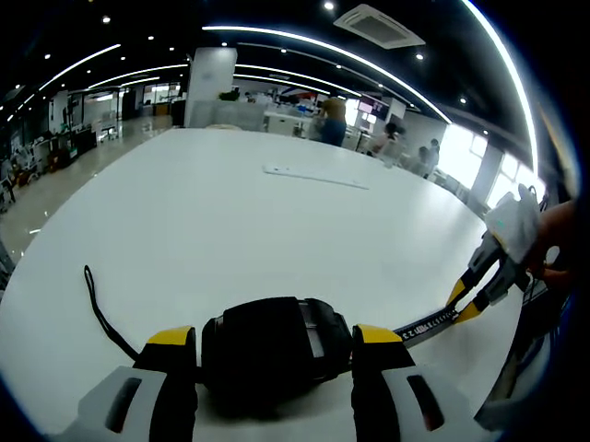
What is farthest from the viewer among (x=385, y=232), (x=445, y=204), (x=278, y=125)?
(x=278, y=125)

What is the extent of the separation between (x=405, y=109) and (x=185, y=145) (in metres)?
7.316

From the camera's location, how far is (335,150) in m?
0.902

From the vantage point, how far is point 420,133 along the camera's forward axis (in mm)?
4326

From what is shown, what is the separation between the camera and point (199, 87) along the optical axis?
392.7 cm

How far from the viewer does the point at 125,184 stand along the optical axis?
11.42 inches

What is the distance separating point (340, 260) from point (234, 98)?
3.605 meters

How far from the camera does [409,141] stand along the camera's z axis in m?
4.720

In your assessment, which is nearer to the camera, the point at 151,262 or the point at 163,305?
the point at 163,305

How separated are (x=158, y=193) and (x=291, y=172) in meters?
0.311

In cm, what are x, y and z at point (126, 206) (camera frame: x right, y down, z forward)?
(-25.2, -4.4, 24.0)

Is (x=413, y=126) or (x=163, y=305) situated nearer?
(x=163, y=305)

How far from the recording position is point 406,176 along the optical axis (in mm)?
945

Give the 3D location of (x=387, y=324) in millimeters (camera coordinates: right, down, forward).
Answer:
(114, 99, 176)

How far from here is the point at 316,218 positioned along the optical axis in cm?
31.8

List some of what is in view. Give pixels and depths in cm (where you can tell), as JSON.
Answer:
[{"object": "thin black strap", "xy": [100, 316]}, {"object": "tape measure", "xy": [272, 355], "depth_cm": 6.2}]

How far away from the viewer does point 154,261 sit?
0.589 feet

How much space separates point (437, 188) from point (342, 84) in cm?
578.6
